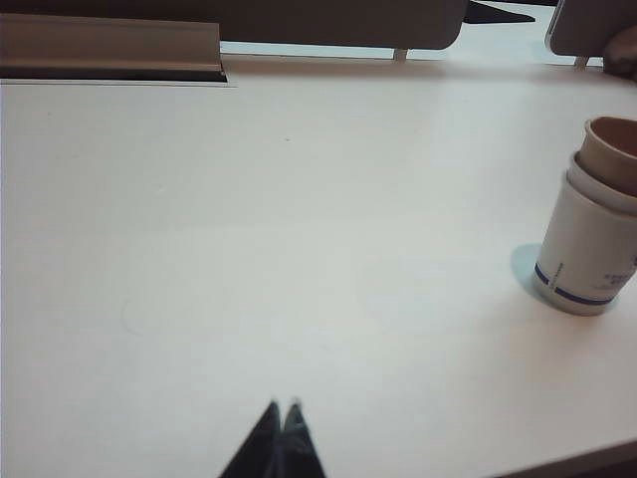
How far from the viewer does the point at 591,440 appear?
0.237 metres

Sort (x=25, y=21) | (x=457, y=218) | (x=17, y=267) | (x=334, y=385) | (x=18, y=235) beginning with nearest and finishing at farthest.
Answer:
(x=334, y=385), (x=17, y=267), (x=18, y=235), (x=457, y=218), (x=25, y=21)

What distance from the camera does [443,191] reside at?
1.436 feet

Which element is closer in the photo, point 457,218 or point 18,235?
point 18,235

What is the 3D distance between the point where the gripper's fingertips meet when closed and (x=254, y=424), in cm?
14.2

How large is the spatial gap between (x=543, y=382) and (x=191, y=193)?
0.983 ft

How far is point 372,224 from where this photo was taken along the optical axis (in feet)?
1.245

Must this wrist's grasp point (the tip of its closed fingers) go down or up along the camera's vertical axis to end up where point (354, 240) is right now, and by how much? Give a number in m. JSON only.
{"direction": "up", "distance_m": 0.038}

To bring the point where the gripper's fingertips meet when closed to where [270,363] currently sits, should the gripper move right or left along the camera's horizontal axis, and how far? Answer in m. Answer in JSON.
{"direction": "left", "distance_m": 0.023}

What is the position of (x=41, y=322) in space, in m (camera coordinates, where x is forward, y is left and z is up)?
(0.262, 0.165, -0.047)

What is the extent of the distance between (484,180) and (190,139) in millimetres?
307

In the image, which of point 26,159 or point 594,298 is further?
point 26,159

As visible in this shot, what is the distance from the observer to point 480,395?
9.94 inches

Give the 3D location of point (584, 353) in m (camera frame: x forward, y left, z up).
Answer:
(0.287, -0.163, -0.071)

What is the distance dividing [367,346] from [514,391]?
0.281ft

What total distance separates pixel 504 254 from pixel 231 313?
0.722ft

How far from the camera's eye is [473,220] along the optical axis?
0.400 meters

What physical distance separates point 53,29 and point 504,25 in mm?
1049

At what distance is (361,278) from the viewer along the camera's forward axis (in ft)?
1.059

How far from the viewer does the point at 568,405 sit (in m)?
0.253

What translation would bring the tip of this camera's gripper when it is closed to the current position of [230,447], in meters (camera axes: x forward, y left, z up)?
(0.120, 0.036, -0.060)

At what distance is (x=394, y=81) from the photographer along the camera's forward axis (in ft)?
2.318

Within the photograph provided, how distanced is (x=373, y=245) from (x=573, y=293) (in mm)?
142

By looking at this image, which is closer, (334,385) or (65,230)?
(334,385)

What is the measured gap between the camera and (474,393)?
25.3 cm

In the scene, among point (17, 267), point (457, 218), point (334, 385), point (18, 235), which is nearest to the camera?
point (334, 385)

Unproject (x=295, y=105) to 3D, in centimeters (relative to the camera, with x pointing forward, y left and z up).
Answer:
(58.3, 4.1, 17.4)
